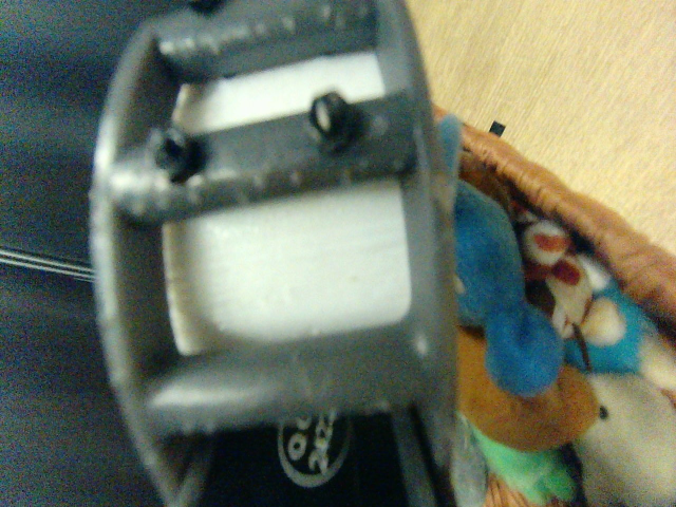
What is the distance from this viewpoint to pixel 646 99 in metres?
0.121
